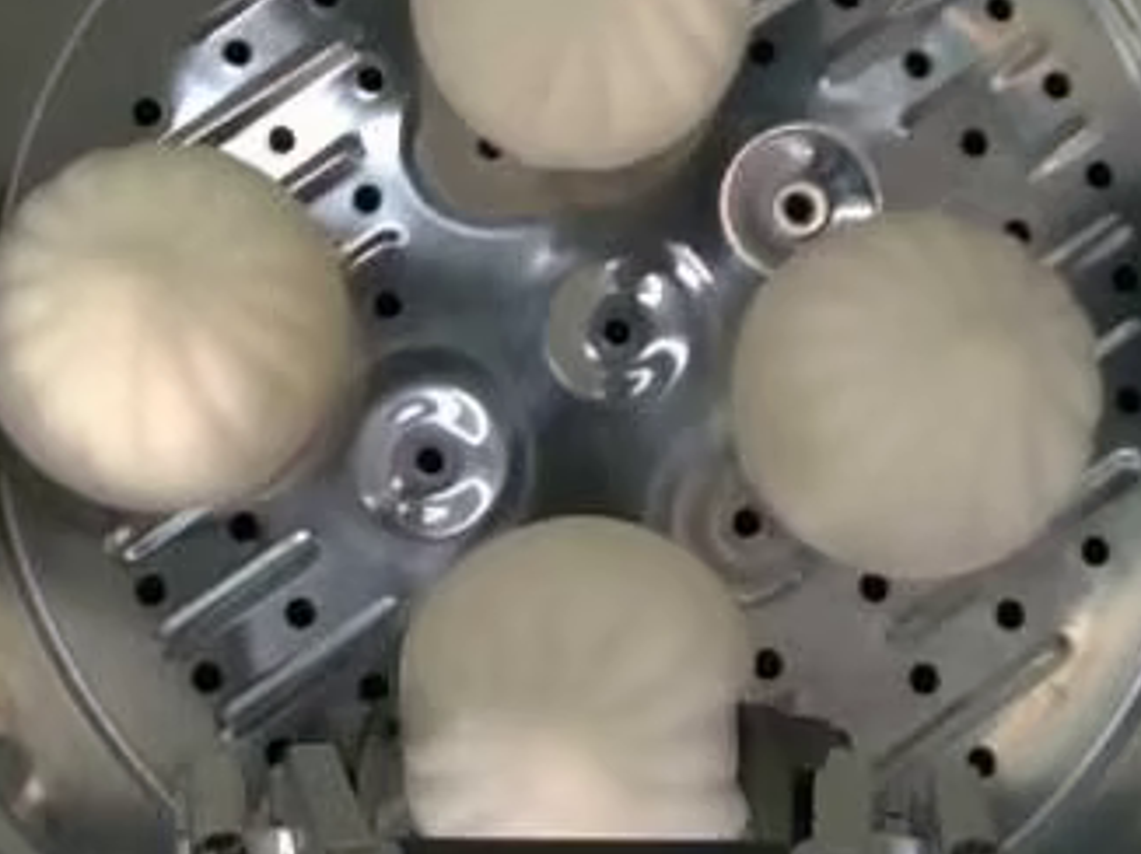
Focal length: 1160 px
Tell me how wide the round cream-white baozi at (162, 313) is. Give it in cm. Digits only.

7.0

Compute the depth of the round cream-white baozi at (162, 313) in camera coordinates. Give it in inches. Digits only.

8.5

